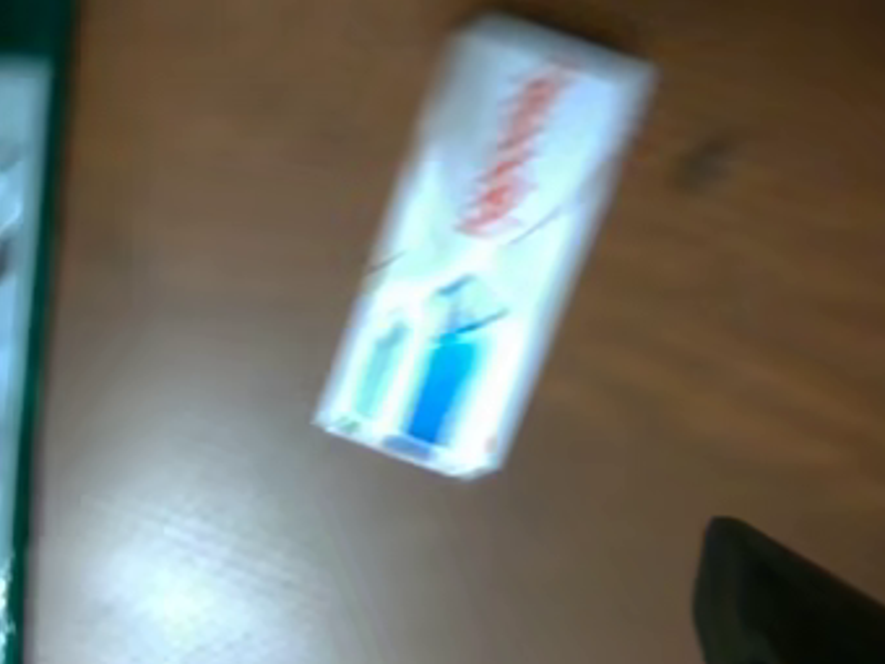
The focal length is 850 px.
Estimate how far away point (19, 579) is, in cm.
28.3
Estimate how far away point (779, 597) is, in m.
0.077
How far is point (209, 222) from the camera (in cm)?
27.0
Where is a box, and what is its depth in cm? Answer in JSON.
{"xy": [488, 279], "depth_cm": 24.1}
